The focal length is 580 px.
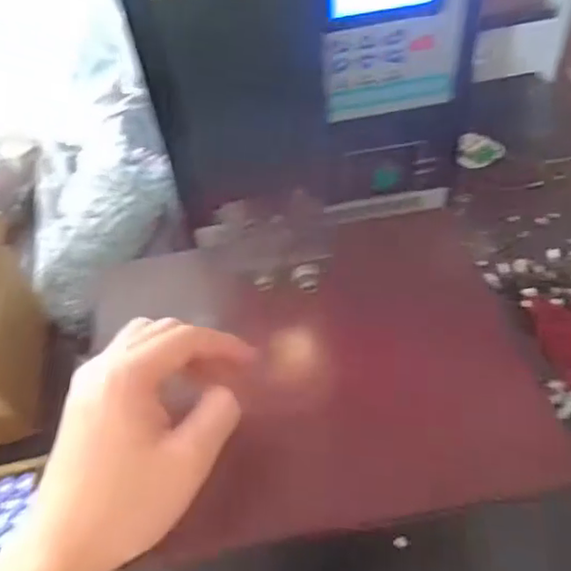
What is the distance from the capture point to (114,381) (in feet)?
0.93

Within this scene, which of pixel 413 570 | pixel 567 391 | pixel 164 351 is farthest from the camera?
pixel 567 391

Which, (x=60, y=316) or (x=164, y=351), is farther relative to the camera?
(x=60, y=316)

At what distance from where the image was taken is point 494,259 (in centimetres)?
58.0

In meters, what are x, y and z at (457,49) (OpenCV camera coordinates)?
(0.118, -0.163, 0.391)

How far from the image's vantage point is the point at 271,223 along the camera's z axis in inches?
18.20

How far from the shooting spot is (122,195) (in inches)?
18.31

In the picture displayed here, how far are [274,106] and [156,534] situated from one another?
27.8cm

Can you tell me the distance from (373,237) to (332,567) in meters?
0.24

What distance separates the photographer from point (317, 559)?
434 millimetres

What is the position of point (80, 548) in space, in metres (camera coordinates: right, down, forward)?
(-0.088, 0.111, 0.260)

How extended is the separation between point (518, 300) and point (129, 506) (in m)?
0.39

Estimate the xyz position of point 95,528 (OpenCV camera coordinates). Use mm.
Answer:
(-83, 104, 264)

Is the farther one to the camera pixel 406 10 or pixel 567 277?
pixel 567 277

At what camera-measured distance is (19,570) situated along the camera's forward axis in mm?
259

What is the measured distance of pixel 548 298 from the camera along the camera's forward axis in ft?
1.72

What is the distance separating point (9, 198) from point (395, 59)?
0.40 metres

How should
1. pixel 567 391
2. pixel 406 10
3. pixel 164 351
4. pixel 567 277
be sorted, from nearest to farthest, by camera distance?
pixel 164 351 → pixel 406 10 → pixel 567 391 → pixel 567 277

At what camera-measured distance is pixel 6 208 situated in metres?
0.57

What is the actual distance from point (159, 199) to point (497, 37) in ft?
1.94

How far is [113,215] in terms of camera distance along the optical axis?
471 mm

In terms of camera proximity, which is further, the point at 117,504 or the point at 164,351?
the point at 164,351

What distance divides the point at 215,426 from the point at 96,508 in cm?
6.3
